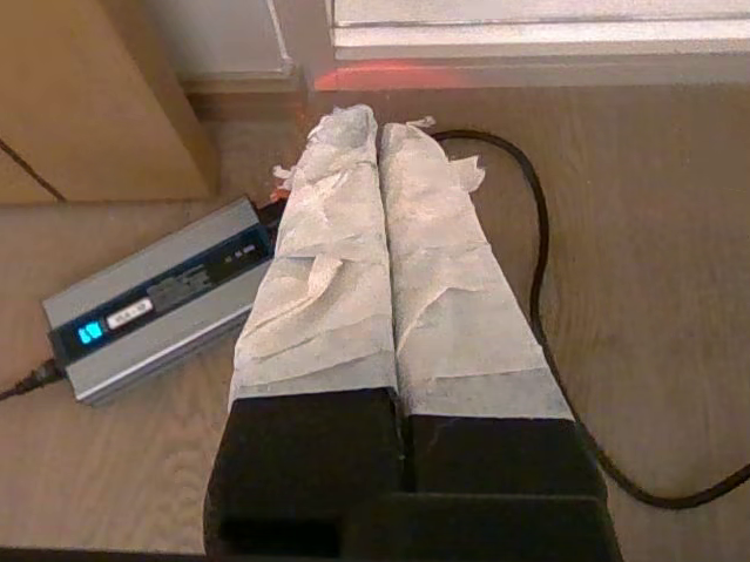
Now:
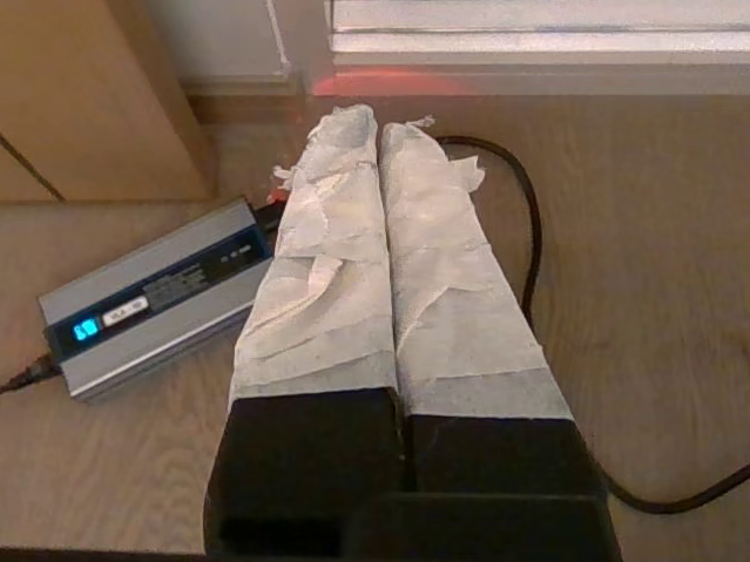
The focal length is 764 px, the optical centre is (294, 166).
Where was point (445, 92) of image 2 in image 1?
[449, 85]
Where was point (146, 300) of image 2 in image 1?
[150, 302]
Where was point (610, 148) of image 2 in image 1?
[617, 139]
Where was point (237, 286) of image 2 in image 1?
[242, 287]
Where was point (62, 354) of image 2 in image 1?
[67, 358]
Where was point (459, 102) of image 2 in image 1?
[463, 95]
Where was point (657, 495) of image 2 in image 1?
[669, 490]
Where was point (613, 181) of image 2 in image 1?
[620, 173]
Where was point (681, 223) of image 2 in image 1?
[690, 215]
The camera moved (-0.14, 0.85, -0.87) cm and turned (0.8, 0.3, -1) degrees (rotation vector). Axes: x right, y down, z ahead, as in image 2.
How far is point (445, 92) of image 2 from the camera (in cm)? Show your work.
Match in image 1: (449, 85)
Lens distortion: small
With the camera's turn undone = (449, 85) rotated by (-0.8, -0.3, 1) degrees = (446, 99)
Parallax in y = 99 - 92 = 7 px, too small to triangulate
Depth ~ 82.8 cm
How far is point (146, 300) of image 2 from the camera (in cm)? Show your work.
Match in image 1: (150, 302)
Lens distortion: small
With the camera's turn undone = (150, 302) rotated by (-0.8, -0.3, 1) degrees = (143, 311)
Parallax in y = 311 - 300 = 11 px
Pixels from centre = 311 - 166 = 145 px
Depth = (focal length * move down - pixels from centre * move ahead) / parallax = (764 * 0.85 - 145 * (-0.87)) / 11 = (649.4 - (-126.15)) / 11 = 775.55 / 11 = 70.5 cm
